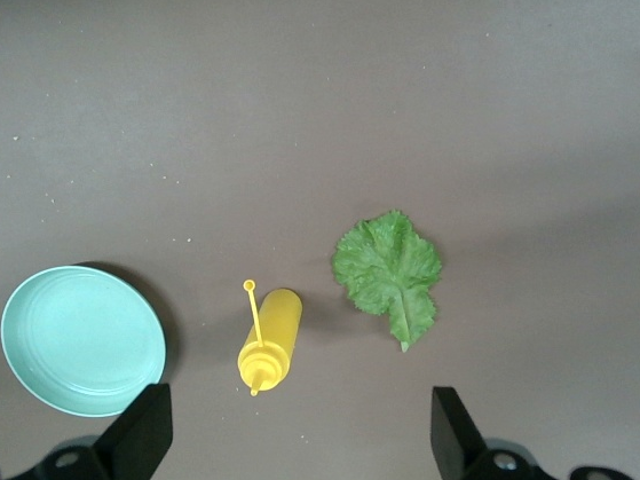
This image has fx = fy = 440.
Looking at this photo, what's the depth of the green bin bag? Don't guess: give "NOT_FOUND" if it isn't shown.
NOT_FOUND
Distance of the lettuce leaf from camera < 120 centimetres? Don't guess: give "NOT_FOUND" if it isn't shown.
yes
